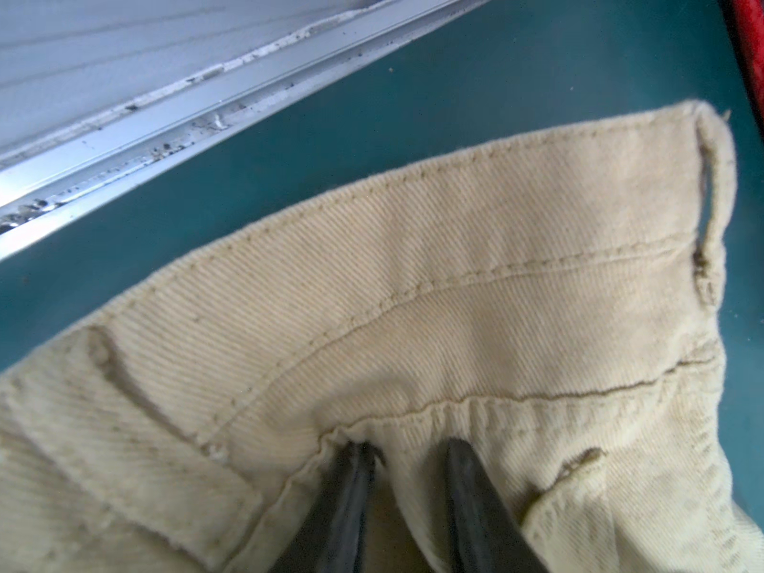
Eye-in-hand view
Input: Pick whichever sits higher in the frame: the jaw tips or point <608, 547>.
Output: The jaw tips
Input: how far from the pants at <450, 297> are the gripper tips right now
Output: Approx. 4.8 cm
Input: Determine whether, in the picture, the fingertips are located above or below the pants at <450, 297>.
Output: Below
